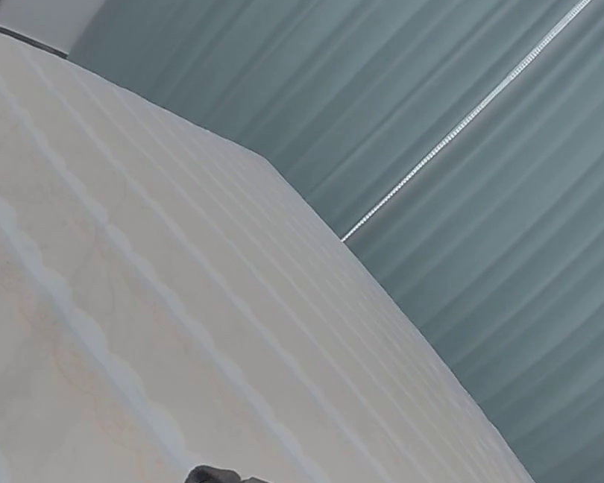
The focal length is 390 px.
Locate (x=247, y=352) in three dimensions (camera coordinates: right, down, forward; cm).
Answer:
(-3.7, 7.7, 26.0)

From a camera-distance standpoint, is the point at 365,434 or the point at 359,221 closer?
the point at 365,434

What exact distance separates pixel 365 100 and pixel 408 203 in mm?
394

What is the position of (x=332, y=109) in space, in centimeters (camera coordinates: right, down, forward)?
(11.9, -48.0, 140.4)

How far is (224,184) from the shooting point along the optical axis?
561 mm

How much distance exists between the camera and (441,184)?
4.312 ft

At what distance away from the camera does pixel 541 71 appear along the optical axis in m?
1.211

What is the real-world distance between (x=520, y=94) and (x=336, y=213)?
0.767m

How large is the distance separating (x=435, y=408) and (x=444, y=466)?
6.41 inches

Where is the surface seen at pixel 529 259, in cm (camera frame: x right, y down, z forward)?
(77.3, 4.3, 124.4)

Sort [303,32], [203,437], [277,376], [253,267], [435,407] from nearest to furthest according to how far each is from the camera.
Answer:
[203,437] < [277,376] < [253,267] < [435,407] < [303,32]

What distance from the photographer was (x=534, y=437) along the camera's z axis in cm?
123.2

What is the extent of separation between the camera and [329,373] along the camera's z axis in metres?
0.342

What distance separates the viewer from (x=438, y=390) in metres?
0.668

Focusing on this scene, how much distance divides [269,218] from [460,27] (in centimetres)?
115.8

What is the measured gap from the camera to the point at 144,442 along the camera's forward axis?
137 millimetres

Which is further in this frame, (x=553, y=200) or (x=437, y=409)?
(x=553, y=200)

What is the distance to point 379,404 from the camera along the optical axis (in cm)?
38.4

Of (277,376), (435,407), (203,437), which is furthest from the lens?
(435,407)

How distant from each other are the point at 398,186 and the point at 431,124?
0.243 metres

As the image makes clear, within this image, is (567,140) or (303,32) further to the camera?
(303,32)

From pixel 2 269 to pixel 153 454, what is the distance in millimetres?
108

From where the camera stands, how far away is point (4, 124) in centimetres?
22.6
